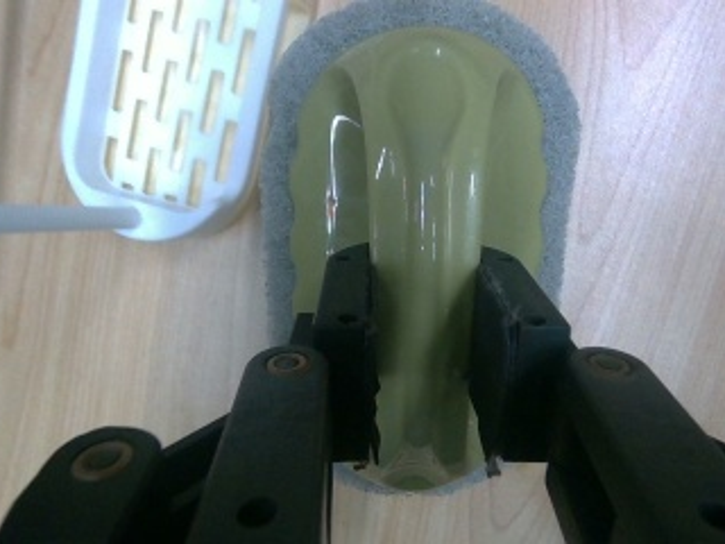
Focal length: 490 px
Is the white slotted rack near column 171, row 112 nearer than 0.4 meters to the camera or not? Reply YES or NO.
YES.
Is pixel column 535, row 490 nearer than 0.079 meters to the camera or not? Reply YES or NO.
NO.
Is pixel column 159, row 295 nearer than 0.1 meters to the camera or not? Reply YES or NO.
NO.
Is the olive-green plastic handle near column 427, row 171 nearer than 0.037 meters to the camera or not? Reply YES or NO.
NO.
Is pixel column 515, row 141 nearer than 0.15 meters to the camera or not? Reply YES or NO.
YES.
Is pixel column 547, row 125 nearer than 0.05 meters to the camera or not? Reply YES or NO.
NO.
